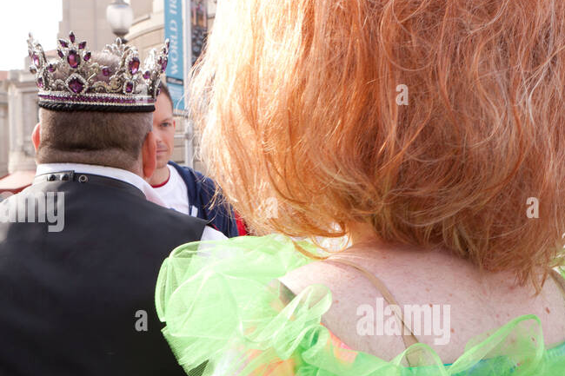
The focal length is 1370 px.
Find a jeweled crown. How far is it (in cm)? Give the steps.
Location: (96, 76)
Endpoints: (30, 70), (162, 79)
Apparent size = sqrt((162 - 30)^2 + (79 - 70)^2) = 132 px
Real size ≈ 22.4 cm
Depth = focal length * real size / apparent size = 1370 * 22.4 / 132 = 232.5 cm
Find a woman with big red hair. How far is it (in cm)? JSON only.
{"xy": [394, 352], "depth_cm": 148.8}
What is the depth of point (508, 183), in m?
1.497
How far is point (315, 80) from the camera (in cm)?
143.6
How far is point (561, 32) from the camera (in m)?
1.489
